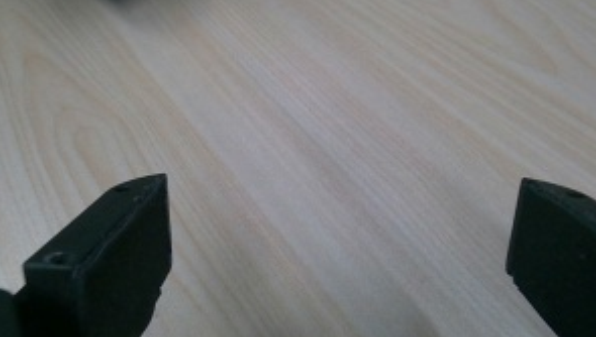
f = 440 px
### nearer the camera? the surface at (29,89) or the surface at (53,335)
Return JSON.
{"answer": "surface at (53,335)"}

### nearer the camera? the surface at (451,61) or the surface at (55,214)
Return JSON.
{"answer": "surface at (55,214)"}

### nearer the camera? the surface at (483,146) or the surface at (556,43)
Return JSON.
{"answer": "surface at (483,146)"}

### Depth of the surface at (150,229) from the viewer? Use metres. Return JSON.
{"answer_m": 0.084}

